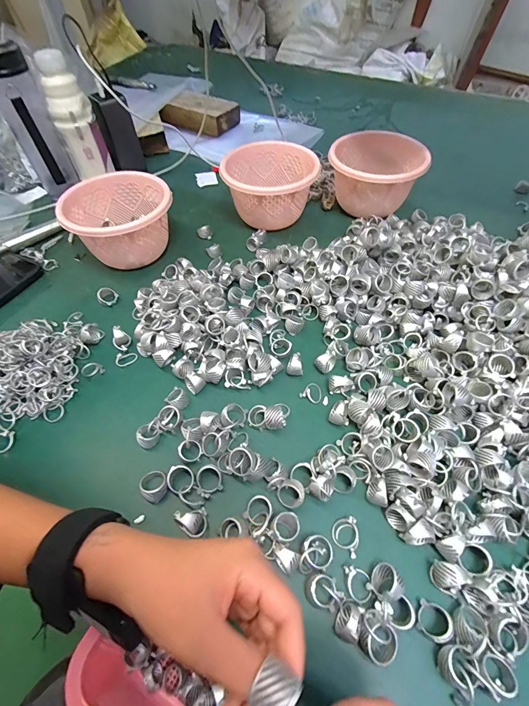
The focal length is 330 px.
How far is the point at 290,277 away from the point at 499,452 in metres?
0.30

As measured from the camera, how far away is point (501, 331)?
368mm

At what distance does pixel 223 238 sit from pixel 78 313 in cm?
25.2

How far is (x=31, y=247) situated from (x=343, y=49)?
65.95 inches

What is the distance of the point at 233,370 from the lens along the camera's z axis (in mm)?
372

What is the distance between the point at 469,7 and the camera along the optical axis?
142.0 cm

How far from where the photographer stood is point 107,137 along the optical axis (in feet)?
1.98

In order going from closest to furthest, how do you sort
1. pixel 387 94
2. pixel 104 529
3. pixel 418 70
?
pixel 104 529 < pixel 387 94 < pixel 418 70

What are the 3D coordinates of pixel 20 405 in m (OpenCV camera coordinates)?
(-0.264, 0.057, 0.359)

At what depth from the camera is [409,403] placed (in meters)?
0.34

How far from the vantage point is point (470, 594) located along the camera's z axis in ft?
0.84

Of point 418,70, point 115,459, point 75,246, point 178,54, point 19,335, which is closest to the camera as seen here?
point 115,459

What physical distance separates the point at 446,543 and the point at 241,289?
35.7cm

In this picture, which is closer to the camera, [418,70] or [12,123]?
[12,123]

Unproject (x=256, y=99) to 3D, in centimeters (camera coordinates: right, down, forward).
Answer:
(-2.3, -76.0, 99.7)

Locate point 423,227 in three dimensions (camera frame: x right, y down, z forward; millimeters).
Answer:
(220, -173, 458)

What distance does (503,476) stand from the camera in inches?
11.50

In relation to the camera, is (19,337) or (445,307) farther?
(445,307)

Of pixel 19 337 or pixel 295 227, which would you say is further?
pixel 295 227

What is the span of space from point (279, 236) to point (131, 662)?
55.8 centimetres

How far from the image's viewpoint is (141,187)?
51.3cm

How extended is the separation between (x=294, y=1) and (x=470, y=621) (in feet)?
7.52

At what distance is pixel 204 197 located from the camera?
63.6cm
